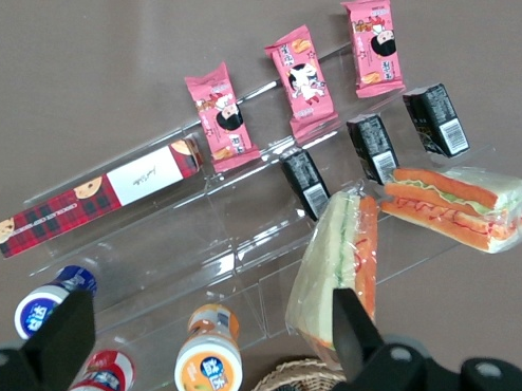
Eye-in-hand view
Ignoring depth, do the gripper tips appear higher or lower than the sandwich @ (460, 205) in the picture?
Lower

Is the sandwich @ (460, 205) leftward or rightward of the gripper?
Right!

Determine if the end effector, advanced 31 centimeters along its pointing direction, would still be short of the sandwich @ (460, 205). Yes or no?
No

